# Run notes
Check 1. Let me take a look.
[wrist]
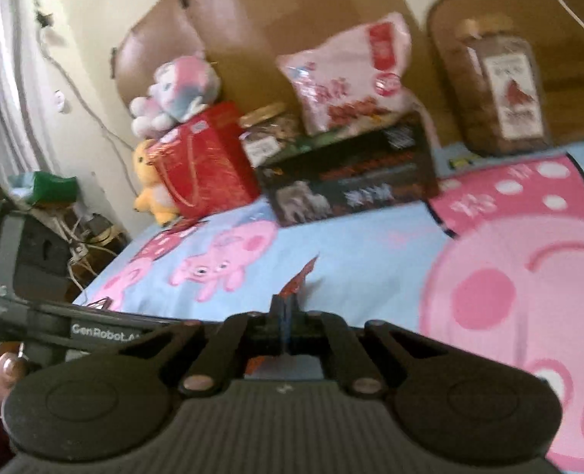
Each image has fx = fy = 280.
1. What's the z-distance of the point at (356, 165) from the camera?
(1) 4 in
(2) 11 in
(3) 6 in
2
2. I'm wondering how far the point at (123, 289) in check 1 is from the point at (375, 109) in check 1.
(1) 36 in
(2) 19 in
2
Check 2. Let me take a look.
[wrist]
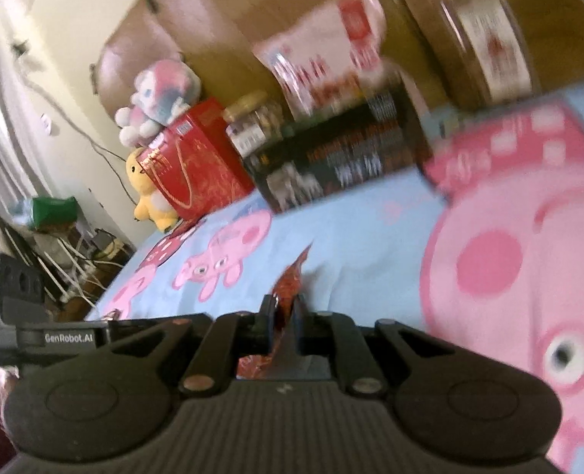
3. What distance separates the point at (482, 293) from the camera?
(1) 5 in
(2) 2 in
1
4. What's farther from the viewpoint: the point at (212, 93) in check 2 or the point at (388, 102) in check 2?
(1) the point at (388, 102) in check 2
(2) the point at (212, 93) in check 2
2
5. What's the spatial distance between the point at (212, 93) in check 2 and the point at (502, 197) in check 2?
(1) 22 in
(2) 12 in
1
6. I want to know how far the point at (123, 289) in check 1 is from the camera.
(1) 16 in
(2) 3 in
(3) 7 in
1
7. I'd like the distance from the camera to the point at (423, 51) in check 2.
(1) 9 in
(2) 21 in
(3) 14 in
3
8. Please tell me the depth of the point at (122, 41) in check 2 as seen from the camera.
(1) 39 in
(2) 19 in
2
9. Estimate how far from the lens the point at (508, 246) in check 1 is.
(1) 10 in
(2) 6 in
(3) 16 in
2
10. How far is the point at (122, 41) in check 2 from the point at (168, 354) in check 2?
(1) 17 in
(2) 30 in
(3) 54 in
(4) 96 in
2
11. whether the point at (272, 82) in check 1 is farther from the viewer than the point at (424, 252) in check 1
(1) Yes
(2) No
1
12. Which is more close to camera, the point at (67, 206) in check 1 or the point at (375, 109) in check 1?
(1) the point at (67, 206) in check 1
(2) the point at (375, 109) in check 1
2
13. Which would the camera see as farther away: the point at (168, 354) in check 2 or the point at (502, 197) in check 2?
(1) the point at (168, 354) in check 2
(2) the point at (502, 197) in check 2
2
